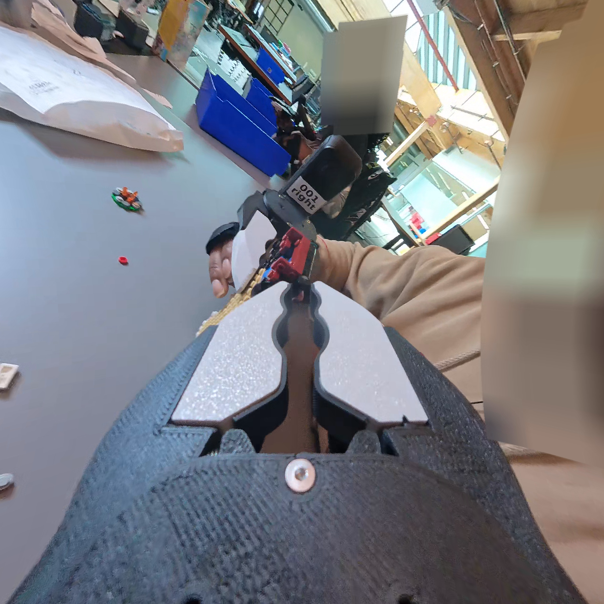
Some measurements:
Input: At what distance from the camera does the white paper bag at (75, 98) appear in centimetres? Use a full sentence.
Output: In this image, the depth of the white paper bag at (75, 98) is roughly 29.8 centimetres.
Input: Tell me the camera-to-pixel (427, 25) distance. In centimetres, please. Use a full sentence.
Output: From where the picture was taken, pixel (427, 25) is about 449.1 centimetres away.
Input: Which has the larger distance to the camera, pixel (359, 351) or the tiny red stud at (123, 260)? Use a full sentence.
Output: Of the pair pixel (359, 351) and the tiny red stud at (123, 260), the one farther out is the tiny red stud at (123, 260).
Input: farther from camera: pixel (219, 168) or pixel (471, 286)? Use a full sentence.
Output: Measured from the camera, the farther of pixel (219, 168) and pixel (471, 286) is pixel (219, 168).
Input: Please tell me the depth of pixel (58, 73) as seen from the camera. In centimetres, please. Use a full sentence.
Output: The z-distance from the camera to pixel (58, 73) is 31.3 centimetres.
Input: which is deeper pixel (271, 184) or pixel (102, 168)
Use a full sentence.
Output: Checking pixel (271, 184) against pixel (102, 168), the farther from the camera turns out to be pixel (271, 184).
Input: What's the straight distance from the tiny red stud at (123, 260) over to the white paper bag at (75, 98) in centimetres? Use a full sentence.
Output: The vector from the tiny red stud at (123, 260) to the white paper bag at (75, 98) has a length of 20.7 centimetres.
